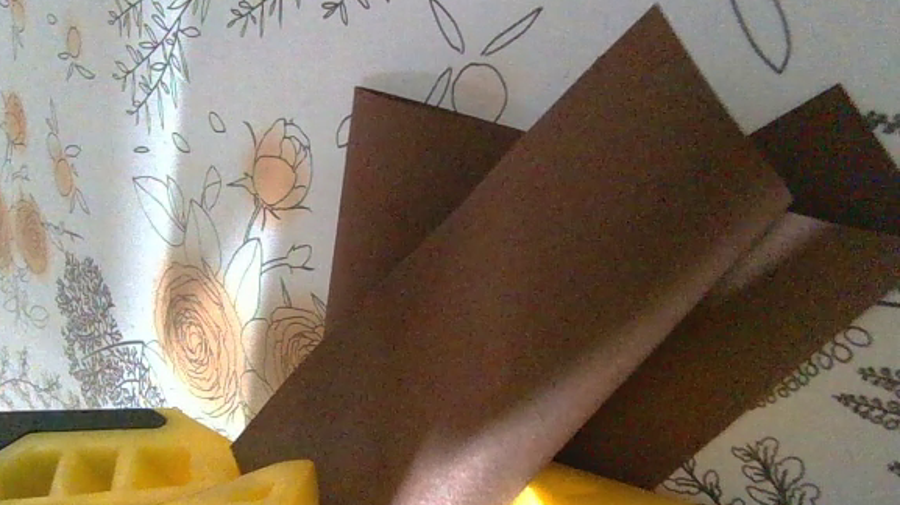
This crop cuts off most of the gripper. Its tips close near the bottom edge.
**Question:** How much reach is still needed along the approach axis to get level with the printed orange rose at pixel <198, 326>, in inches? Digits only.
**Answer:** 2.2

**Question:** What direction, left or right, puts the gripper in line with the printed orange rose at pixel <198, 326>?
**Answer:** left

